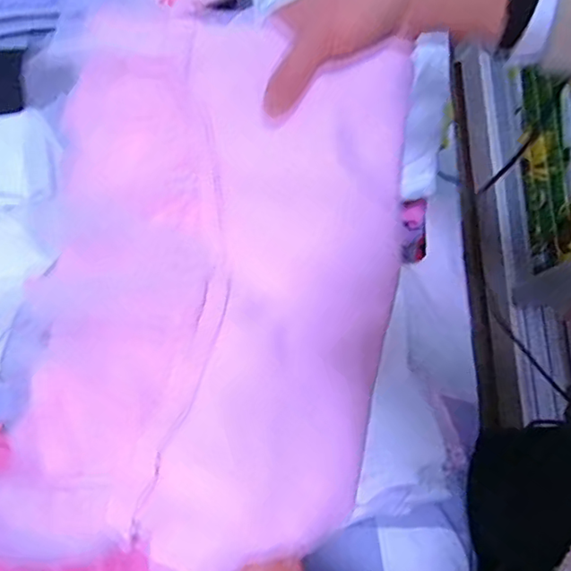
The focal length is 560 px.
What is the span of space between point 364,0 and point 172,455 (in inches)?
10.45

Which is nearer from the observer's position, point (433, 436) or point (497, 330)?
point (433, 436)

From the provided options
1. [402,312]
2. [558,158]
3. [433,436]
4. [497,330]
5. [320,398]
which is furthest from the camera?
[497,330]

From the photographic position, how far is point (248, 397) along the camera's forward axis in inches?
12.29

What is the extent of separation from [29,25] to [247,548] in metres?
0.734

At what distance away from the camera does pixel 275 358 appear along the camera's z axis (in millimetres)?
324

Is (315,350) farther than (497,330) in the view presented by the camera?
No

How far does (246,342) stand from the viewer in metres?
0.326

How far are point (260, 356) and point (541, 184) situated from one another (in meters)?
1.074

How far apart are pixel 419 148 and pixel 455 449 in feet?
1.042

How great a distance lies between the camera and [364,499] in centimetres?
59.2

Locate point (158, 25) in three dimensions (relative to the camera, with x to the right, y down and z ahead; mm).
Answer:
(-78, -157, 343)

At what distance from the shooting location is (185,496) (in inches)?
10.85

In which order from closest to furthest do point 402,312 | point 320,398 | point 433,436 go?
point 320,398 → point 433,436 → point 402,312

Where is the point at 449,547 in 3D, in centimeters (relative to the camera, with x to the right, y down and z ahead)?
(19.3, 31.3, 66.8)

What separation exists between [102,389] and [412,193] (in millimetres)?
407

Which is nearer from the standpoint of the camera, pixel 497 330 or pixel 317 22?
pixel 317 22

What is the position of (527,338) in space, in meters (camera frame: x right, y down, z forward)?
(0.519, 0.120, 1.275)

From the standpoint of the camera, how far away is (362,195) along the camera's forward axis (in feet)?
1.131

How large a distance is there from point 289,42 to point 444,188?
546 mm

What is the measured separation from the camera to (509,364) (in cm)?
130.3

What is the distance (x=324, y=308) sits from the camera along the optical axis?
0.334 metres

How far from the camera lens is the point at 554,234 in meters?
1.170
